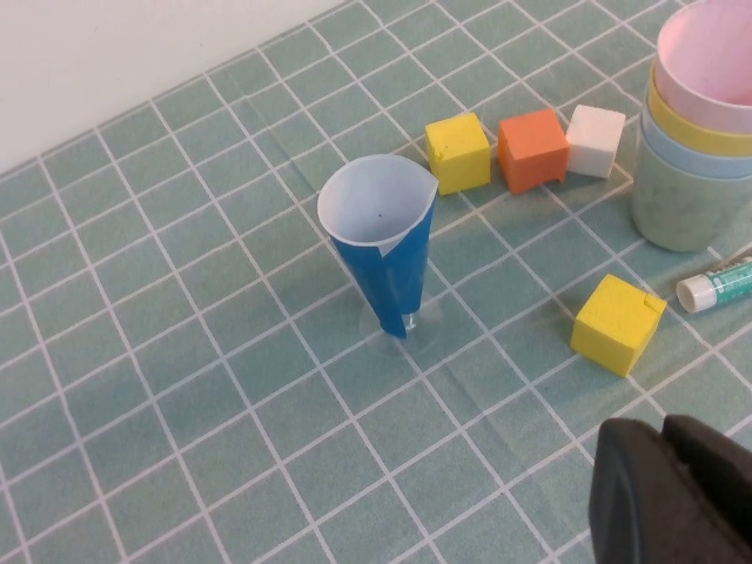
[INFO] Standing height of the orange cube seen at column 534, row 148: 37 mm.
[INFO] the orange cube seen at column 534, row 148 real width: 46 mm.
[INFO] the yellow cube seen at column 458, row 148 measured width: 40 mm.
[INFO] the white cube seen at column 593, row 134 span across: 32 mm.
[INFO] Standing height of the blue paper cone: 124 mm.
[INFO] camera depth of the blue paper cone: 376 mm.
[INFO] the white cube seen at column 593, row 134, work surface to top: 29 mm.
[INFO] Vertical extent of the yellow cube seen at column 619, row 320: 35 mm.
